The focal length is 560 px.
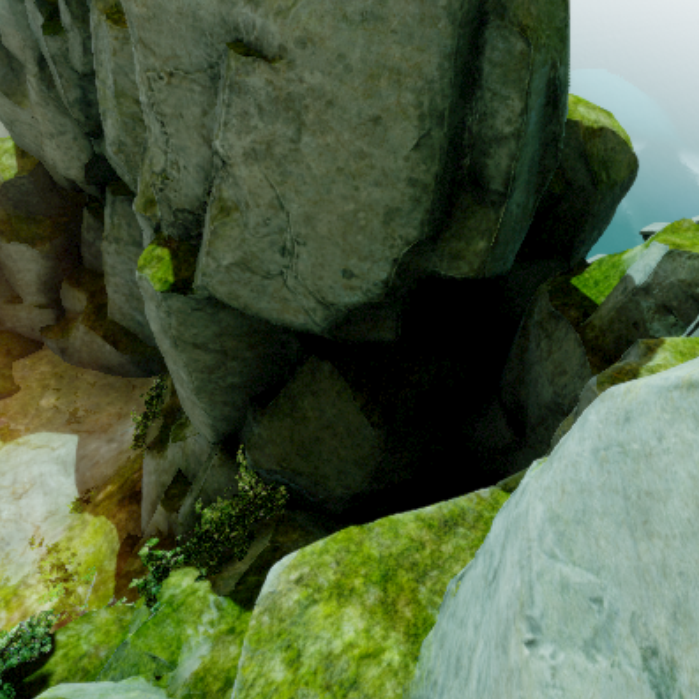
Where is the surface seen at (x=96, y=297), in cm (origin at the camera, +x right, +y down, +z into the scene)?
(-915, -198, 2191)

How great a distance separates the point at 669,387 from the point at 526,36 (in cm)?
473

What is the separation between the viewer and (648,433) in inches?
84.7

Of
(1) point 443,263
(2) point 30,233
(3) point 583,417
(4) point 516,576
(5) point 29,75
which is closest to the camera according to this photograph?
(4) point 516,576

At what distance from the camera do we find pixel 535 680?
6.71 feet

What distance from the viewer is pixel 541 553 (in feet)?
7.67

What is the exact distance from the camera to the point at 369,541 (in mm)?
4119

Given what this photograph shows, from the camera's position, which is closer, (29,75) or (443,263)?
(443,263)

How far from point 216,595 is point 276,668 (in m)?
4.92

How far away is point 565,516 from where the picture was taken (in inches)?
91.4

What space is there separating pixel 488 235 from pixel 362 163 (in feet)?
5.91

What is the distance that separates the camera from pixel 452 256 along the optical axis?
6908mm

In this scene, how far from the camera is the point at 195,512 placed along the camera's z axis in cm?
1213

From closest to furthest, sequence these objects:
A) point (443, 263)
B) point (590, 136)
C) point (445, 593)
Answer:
point (445, 593) → point (443, 263) → point (590, 136)

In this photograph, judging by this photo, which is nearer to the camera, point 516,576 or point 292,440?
point 516,576

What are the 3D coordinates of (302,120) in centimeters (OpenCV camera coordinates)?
(-48, -248, 608)

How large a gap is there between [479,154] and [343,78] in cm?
173

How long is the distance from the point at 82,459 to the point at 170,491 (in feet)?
24.1

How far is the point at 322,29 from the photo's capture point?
552 centimetres

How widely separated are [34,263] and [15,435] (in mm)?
5982

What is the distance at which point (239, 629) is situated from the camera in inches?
299

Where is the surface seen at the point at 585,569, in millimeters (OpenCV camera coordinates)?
(912, 840, 2125)

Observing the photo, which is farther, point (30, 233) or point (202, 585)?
point (30, 233)
